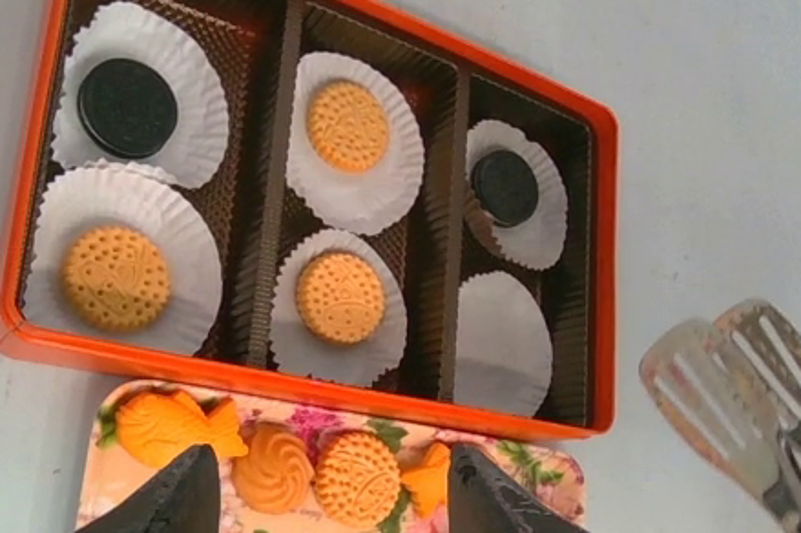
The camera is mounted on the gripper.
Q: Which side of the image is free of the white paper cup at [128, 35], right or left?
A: right
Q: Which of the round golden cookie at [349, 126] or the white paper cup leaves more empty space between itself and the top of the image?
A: the round golden cookie
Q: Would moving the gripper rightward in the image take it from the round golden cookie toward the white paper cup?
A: no
